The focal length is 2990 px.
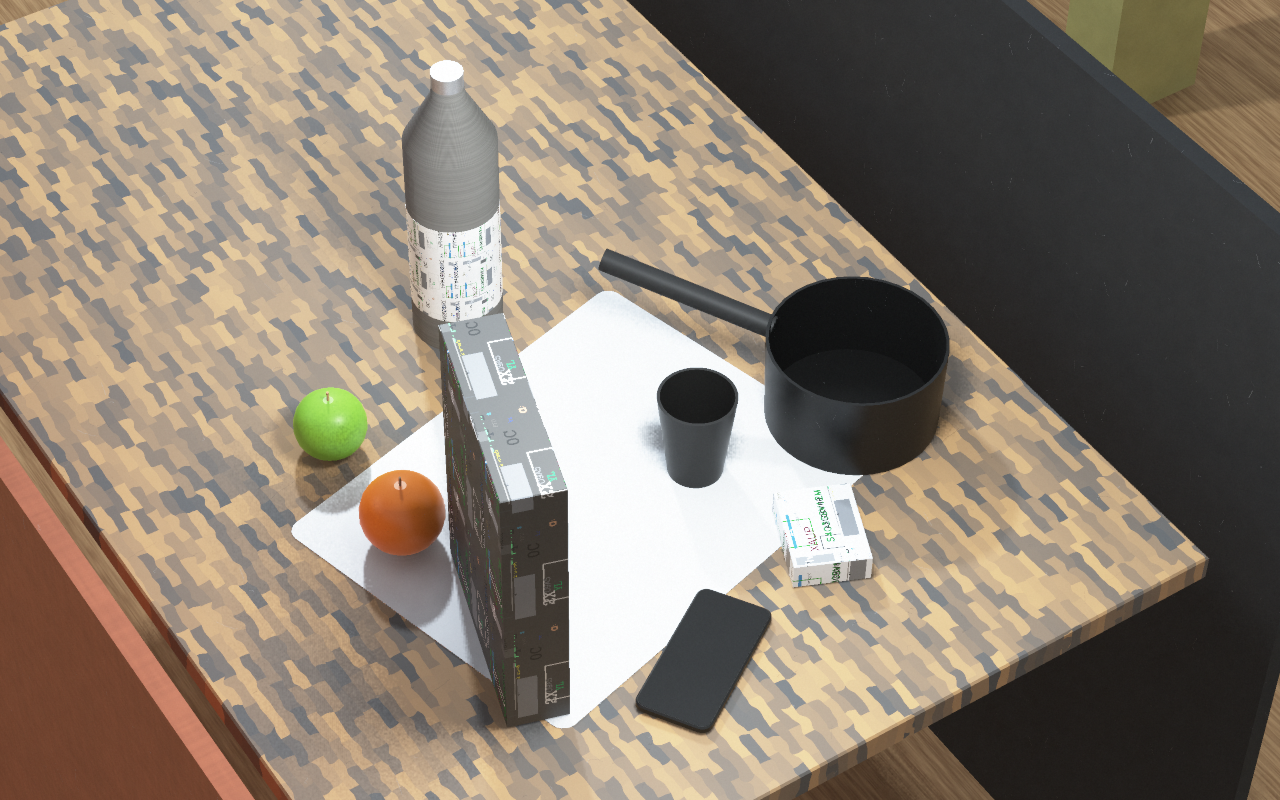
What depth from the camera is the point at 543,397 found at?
2827mm

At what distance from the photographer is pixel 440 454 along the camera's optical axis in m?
2.77

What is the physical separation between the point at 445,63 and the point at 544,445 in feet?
1.51

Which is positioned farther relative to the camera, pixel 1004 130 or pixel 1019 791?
pixel 1019 791

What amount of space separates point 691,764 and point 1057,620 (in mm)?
364

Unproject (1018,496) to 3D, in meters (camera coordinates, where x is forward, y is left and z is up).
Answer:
(2.746, -0.348, -0.089)

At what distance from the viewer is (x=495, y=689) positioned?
2.58 m

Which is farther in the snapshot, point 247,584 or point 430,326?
point 430,326

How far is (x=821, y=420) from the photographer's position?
271.7 cm

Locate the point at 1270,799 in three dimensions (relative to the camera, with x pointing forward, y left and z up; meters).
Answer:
(3.513, -0.742, -0.470)

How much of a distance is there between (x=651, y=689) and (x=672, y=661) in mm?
36

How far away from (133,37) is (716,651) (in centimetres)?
104.7

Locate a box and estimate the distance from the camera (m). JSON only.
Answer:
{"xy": [506, 518], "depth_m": 2.362}

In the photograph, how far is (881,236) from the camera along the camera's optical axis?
3.20 metres

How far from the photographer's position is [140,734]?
2.39 metres

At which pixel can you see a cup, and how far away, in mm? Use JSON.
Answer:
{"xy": [696, 424], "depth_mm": 2674}

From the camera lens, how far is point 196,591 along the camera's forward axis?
2.66 meters

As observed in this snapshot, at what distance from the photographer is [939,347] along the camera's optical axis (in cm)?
278.3

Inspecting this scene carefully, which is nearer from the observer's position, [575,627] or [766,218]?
[575,627]
